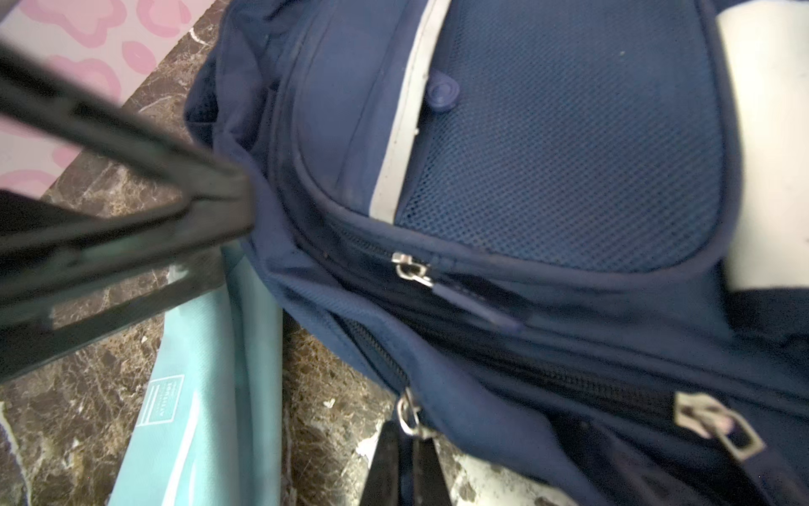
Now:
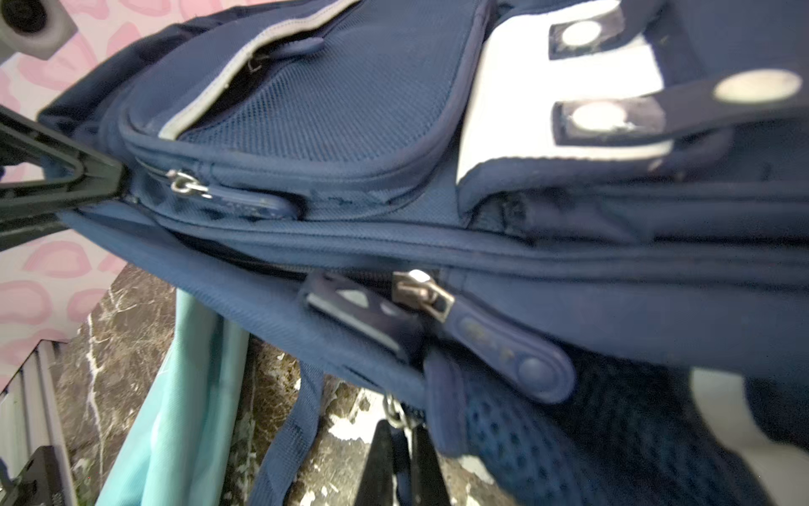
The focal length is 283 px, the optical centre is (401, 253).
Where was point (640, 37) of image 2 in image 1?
out of view
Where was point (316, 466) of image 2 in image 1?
out of view
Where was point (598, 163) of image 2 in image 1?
out of view
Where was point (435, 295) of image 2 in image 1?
moved
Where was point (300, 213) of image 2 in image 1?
moved
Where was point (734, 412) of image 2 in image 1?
out of view
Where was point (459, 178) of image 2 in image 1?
moved
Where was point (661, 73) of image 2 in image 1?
out of view
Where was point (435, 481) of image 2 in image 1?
on the gripper
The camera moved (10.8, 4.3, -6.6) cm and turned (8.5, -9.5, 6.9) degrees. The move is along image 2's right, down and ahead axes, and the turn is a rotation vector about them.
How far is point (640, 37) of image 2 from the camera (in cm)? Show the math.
In image 1: out of view, so can't triangulate
Depth: about 9.0 cm
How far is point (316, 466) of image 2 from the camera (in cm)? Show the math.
In image 1: out of view, so can't triangulate
Depth: about 17.5 cm
